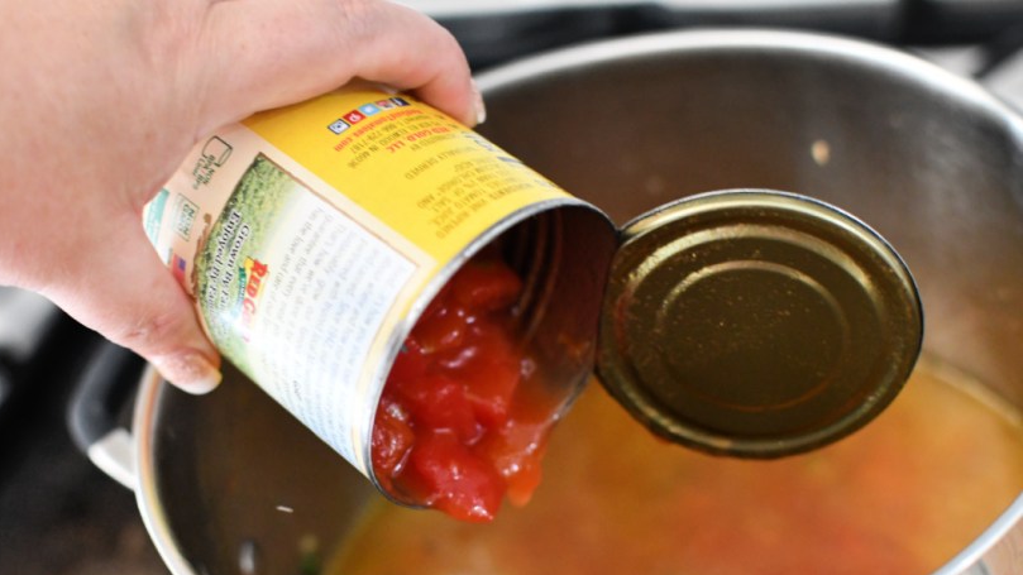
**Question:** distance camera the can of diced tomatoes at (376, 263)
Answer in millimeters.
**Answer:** 370 millimeters.

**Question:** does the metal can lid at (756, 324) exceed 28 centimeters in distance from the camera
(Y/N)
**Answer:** Y.

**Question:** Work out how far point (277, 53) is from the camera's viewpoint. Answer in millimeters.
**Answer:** 380 millimeters.

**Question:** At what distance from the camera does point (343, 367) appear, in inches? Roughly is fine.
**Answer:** 15 inches.

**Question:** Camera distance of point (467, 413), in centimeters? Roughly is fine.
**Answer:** 44 centimeters.

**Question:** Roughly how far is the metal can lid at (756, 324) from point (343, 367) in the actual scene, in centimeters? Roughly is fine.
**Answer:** 13 centimeters.

